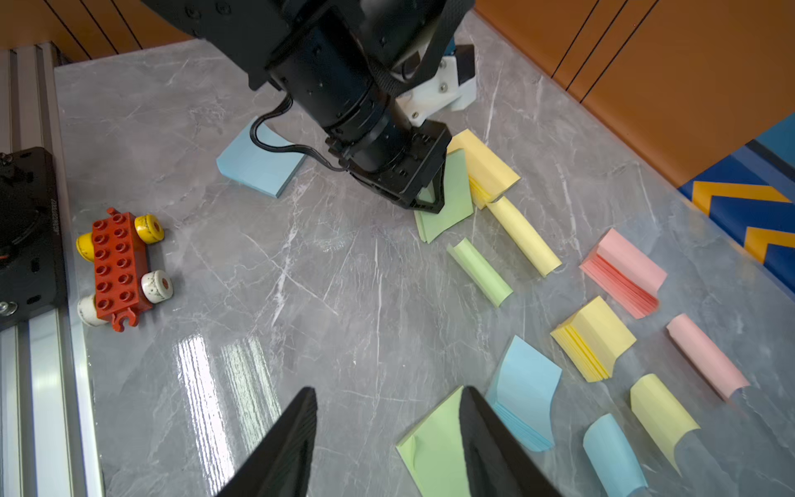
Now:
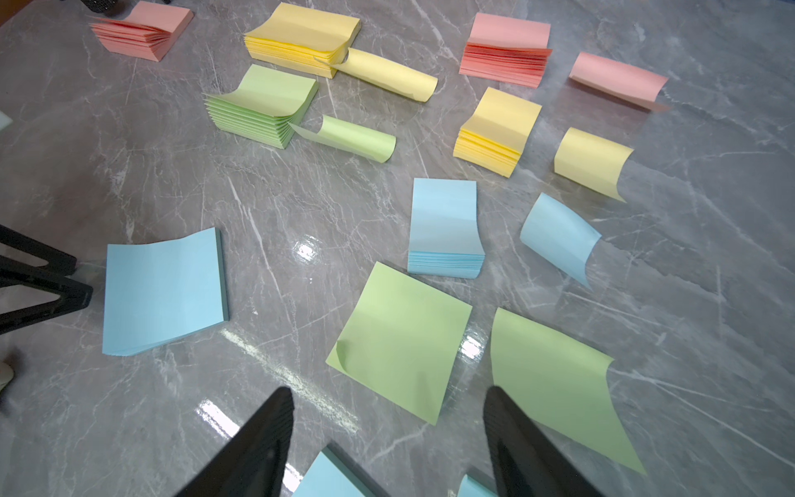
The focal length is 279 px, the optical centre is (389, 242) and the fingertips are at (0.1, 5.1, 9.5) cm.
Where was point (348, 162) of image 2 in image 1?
[467, 285]
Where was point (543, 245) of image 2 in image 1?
[596, 459]
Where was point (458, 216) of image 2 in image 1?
[537, 390]
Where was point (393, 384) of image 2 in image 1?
out of view
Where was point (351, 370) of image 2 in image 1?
[415, 468]
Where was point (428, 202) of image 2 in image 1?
[518, 362]
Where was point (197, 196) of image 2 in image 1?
[348, 240]
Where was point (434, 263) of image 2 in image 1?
[508, 420]
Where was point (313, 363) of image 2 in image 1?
[381, 434]
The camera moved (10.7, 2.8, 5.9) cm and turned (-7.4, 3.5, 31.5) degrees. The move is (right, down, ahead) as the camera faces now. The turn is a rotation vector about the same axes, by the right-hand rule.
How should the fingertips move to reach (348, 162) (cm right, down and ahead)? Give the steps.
Match in image 1: (467, 285)
Lens distortion: small
Corrected for the turn = (467, 285) rotated by (7.4, -3.5, -31.5) degrees = (451, 208)
Disparity in x = 451 - 348 = 103 px
Pixels from centre = 451 - 389 = 62 px
Depth = (focal length * move right - pixels from centre * move ahead) / disparity = (279 * 10.7 - 62 * 5.9) / 103 = (2985.3 - 365.8) / 103 = 2619.5 / 103 = 25.4 cm
Right of the camera ~ -3.7 cm
Down from the camera ~ -6.8 cm
Offset = (right, down, depth) - fingertips = (-3.7, -6.8, 25.4) - (0.1, 5.1, 9.5) = (-3.8, -11.9, 15.9) cm
Is that point where the fingertips would close? no
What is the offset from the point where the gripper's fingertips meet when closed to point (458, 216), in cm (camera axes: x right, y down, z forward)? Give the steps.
Match in image 1: (537, 390)
Lens distortion: small
Corrected for the turn = (537, 390) rotated by (7.4, -3.5, -31.5) degrees = (553, 259)
Disparity in x = 553 - 458 = 95 px
Pixels from centre = 553 - 389 = 164 px
Depth = (focal length * move right - pixels from centre * move ahead) / disparity = (279 * 10.7 - 164 * 5.9) / 95 = (2985.3 - 967.6) / 95 = 2017.7 / 95 = 21.2 cm
Right of the camera ~ 5.3 cm
Down from the camera ~ -1.8 cm
Offset = (right, down, depth) - fingertips = (5.3, -1.8, 21.2) - (0.1, 5.1, 9.5) = (5.2, -6.9, 11.7) cm
Is that point where the fingertips would close? no
